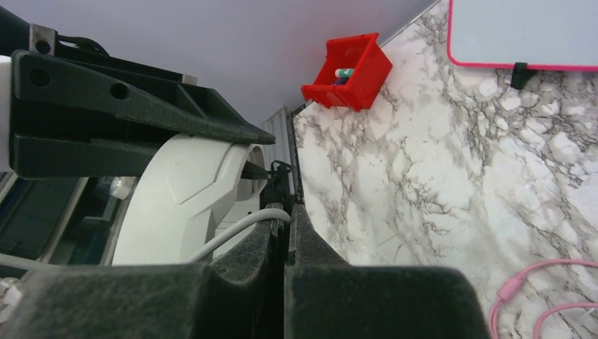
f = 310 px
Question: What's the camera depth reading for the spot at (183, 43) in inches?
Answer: 25.3

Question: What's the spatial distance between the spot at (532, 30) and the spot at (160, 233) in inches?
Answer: 17.8

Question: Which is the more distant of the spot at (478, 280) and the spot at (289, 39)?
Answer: spot at (289, 39)

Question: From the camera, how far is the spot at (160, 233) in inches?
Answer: 4.7

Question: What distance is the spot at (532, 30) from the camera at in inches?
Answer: 14.2

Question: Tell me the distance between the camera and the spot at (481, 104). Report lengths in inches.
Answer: 16.7

